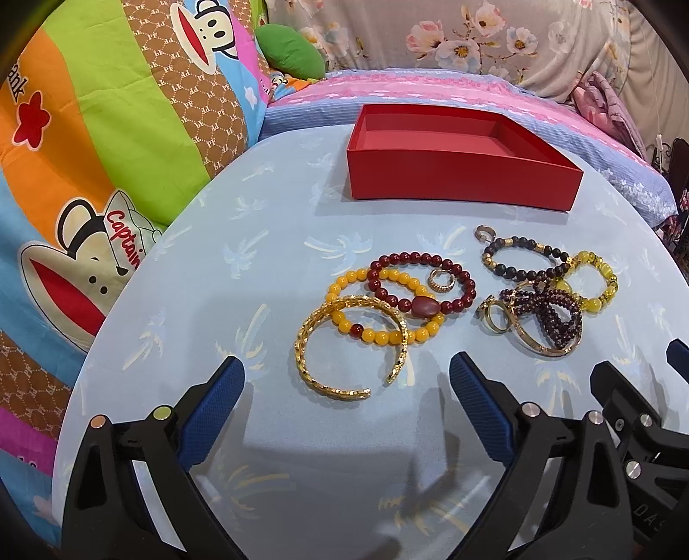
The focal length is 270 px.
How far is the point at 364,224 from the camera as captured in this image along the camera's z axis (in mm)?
213

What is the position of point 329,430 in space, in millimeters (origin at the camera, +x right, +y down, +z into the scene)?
(-7, 71, 111)

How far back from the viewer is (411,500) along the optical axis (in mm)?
83

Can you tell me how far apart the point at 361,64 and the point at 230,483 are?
4.632 ft

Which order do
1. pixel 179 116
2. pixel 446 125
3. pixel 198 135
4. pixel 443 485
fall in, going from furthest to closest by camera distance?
pixel 446 125
pixel 198 135
pixel 179 116
pixel 443 485

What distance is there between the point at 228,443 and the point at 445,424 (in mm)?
108

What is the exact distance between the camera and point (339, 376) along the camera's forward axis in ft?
0.427

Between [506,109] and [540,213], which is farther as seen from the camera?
[506,109]

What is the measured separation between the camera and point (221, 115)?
1.117 ft

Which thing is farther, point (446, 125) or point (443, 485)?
point (446, 125)

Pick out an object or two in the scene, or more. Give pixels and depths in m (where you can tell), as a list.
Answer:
- orange bead bracelet (379,334)
- empty red box (457,172): 0.202 m
- green cushion (289,50)
- dark red bead bracelet (424,280)
- gold bangle (349,345)
- cartoon-print quilt (86,151)

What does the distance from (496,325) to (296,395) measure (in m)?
0.120

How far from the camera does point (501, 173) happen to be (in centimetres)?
19.2

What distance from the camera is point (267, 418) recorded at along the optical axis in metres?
0.116

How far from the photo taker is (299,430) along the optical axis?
0.366ft

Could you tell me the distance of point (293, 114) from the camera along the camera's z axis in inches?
19.10

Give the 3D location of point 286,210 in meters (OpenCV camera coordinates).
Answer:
(-0.055, -0.065, 0.242)

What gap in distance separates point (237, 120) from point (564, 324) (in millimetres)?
514
